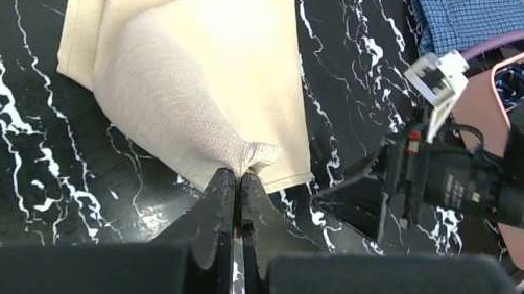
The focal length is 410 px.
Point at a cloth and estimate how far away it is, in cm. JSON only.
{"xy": [179, 33], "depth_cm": 38.9}
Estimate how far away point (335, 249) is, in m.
0.077
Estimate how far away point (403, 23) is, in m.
0.592
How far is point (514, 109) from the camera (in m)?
0.295
